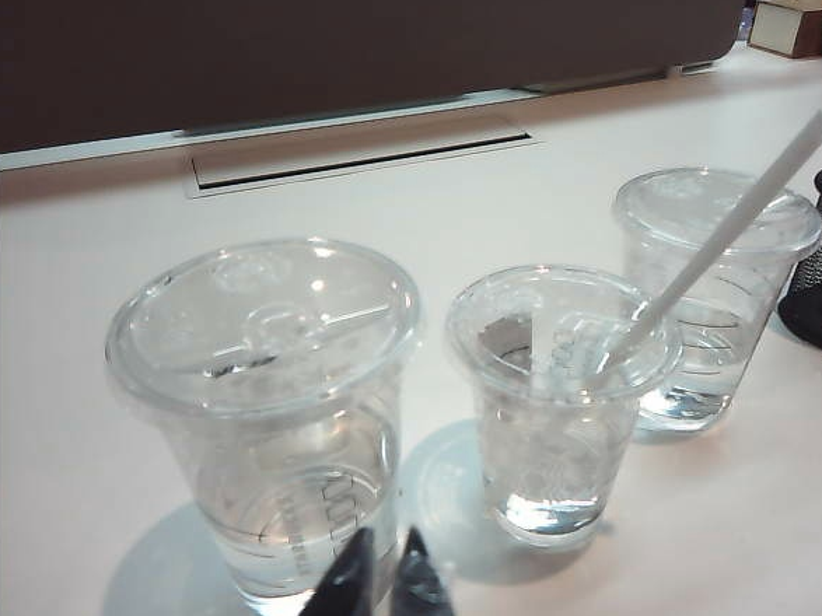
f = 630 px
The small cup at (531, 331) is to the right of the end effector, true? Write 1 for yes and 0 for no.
1

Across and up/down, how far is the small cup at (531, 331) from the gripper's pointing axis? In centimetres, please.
Right by 4.1cm, down by 5.9cm

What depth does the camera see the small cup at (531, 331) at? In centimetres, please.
About 26.2cm

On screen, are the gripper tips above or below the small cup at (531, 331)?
Below

